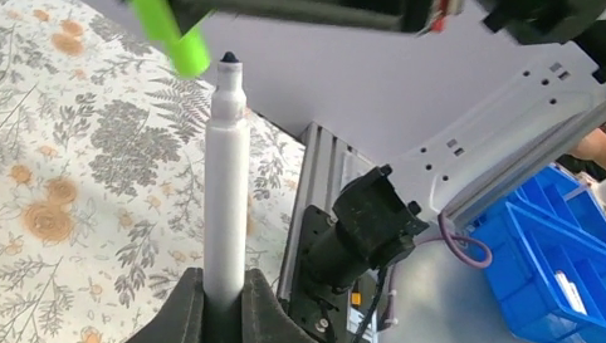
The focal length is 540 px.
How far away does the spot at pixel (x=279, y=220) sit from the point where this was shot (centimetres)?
66.3cm
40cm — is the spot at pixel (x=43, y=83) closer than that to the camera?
no
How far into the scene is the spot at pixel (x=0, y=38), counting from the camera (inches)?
22.7in
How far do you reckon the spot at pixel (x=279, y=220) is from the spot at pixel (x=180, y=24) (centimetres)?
55.5cm
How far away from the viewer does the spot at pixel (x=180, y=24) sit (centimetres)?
11.6cm
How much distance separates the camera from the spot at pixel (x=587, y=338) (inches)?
32.5in
